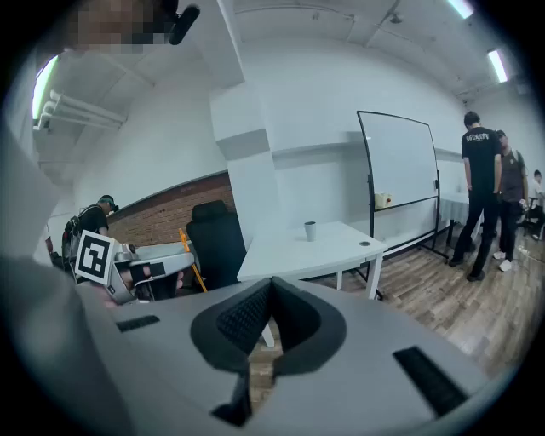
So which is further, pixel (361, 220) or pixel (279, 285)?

pixel (361, 220)

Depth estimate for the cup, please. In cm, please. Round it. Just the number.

79

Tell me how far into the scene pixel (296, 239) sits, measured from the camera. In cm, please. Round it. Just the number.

90

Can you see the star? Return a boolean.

False

